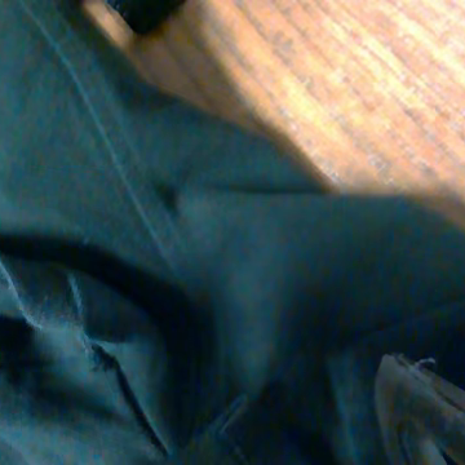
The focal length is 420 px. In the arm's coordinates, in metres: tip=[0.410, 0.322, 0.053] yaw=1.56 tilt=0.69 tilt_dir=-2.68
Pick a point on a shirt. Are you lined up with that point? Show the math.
Shirt: at (160, 246)
Where the gripper would land, going straight down: (219, 366)
Offset right in the picture ≈ -0.017 m
Offset up in the picture ≈ 0.035 m
Picture right, in the arm's axes = (cos(yaw), sin(yaw)) = (cos(1.56), sin(1.56)) = (0.011, 1.000)
Picture up, in the arm's axes = (-sin(yaw), cos(yaw)) = (-1.000, 0.011)
Move = offset right · picture right + offset up · picture up = -0.017 · (0.011, 1.000) + 0.035 · (-1.000, 0.011) = (-0.035, -0.017) m
Goal = tip + move = (0.410, 0.322) + (-0.035, -0.017) = (0.375, 0.305) m
Distance to move = √((-0.035)² + (-0.017)²) = 0.039 m
Lined up (within 0.02 m)? 0.039 ≥ 0.02, so no
